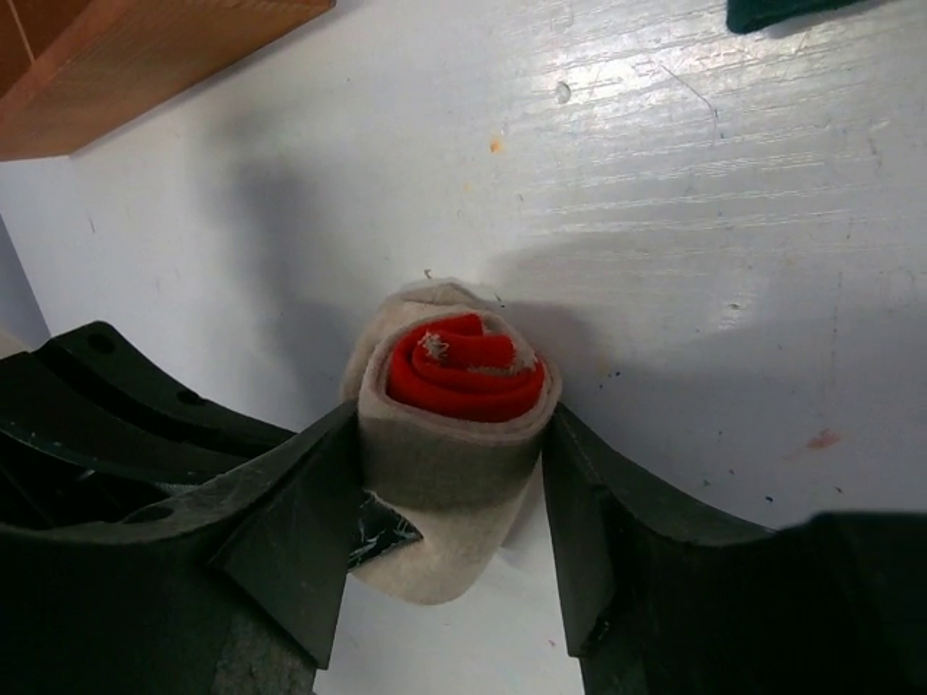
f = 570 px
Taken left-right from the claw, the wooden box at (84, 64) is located 4.2 inches to the left.
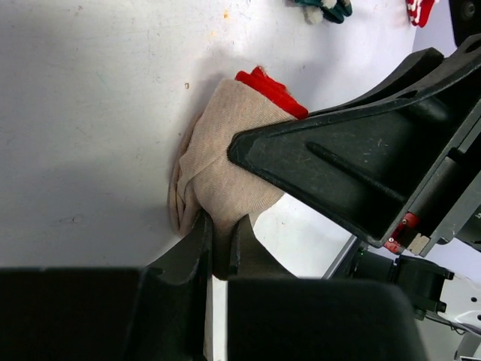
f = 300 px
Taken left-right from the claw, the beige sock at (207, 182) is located 0.3 inches to the left.
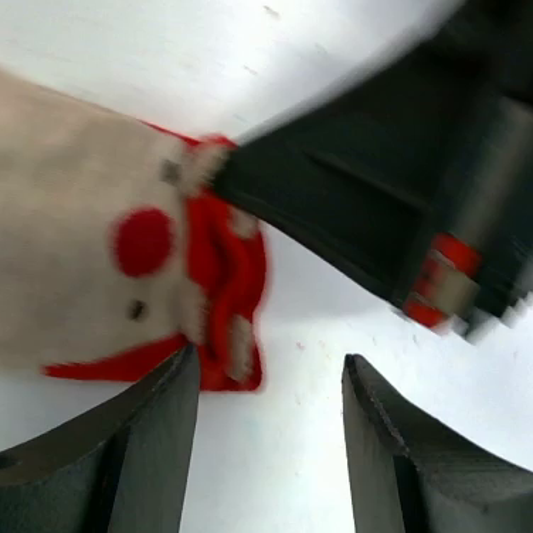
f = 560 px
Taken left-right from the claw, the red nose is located 1.5 inches to the left.
